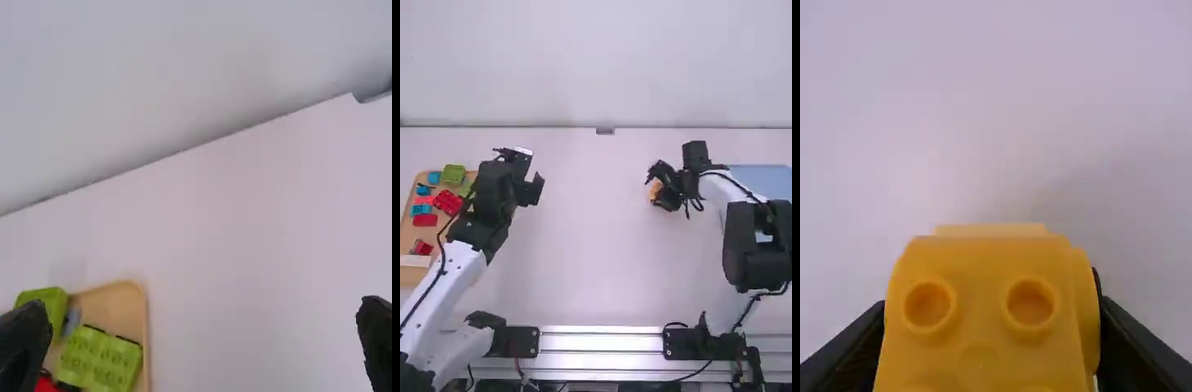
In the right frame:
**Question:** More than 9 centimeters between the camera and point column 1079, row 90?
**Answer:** yes

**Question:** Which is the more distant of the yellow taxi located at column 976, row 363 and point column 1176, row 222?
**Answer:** Point column 1176, row 222 is the farther one.

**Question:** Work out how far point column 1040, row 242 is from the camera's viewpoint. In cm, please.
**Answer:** Depth: 7.4 centimeters.

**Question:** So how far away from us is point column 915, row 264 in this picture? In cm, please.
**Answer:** Roughly 7.0 centimeters.

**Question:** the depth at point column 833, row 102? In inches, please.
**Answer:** Looks like 6.2 inches.

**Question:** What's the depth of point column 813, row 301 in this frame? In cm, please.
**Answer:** It's roughly 15.4 centimeters from the lens.

